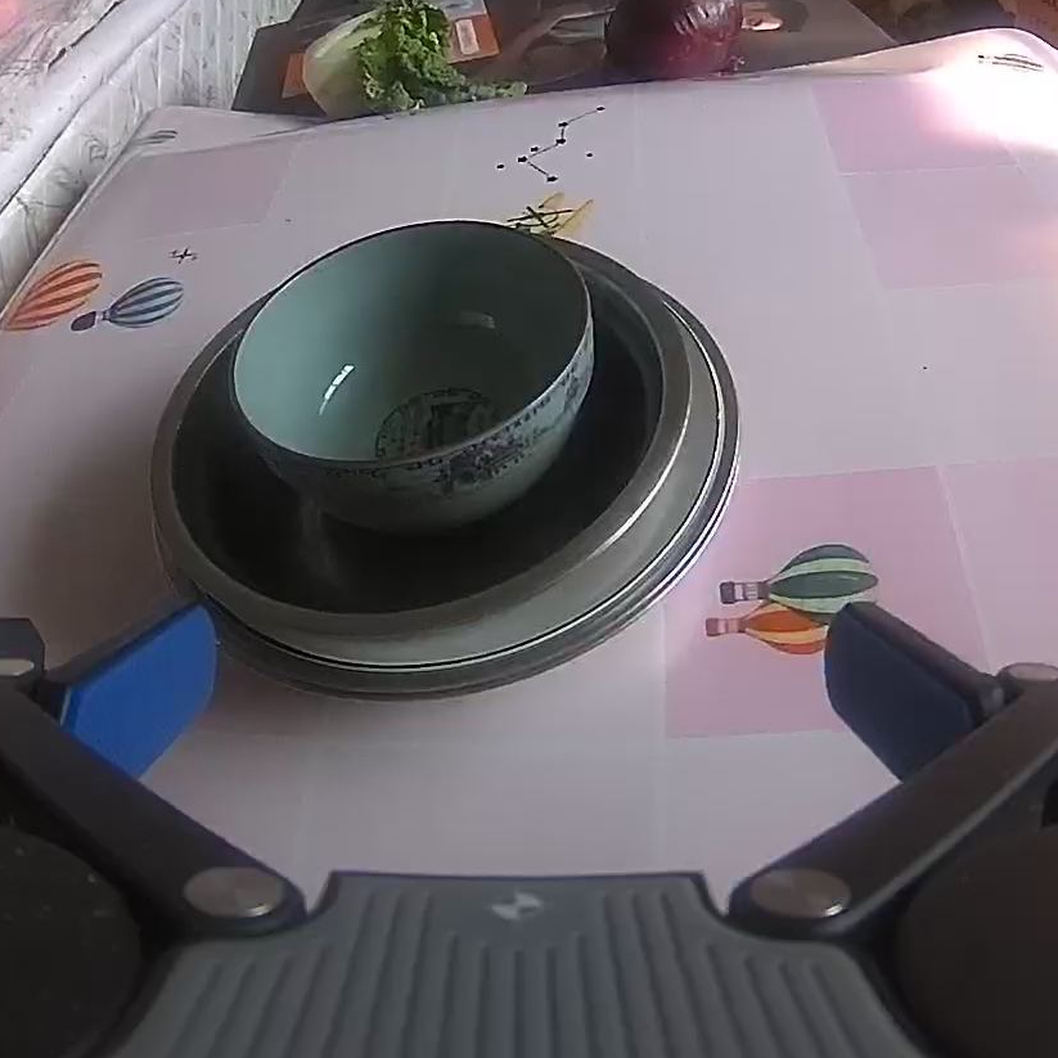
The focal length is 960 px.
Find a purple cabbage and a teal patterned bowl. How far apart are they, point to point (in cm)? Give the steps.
Purple cabbage: pixel (678, 21), depth ~ 61.7 cm
Teal patterned bowl: pixel (421, 374), depth ~ 34.4 cm
Offset in the image plane ~ 28.5 cm
Depth offset = 61.7 - 34.4 = 27.3 cm
Distance = sqrt(offset in the image plane**2 + depth offset**2) = sqrt(28.5**2 + 27.3**2) = 39.5 cm
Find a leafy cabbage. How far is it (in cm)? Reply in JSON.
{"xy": [395, 53], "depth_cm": 64.2}
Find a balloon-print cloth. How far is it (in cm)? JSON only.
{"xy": [1018, 400], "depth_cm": 32.8}
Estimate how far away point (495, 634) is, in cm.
24.2
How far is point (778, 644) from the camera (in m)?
0.275
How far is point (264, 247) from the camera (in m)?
0.490
